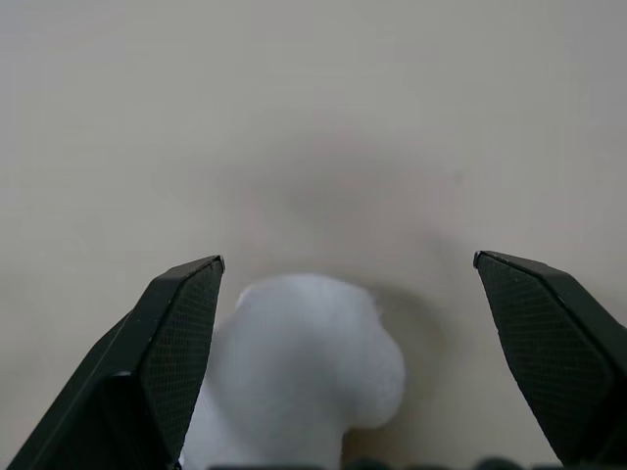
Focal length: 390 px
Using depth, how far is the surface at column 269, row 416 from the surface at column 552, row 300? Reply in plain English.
The distance separating the surface at column 269, row 416 and the surface at column 552, row 300 is roughly 2.6 in.
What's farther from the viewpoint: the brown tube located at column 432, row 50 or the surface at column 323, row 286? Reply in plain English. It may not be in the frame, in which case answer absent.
absent
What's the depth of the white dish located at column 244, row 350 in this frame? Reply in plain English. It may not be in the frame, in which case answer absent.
absent
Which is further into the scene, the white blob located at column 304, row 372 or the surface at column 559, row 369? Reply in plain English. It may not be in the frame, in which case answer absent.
Of the two, the white blob located at column 304, row 372 and the surface at column 559, row 369, the farther is the white blob located at column 304, row 372.
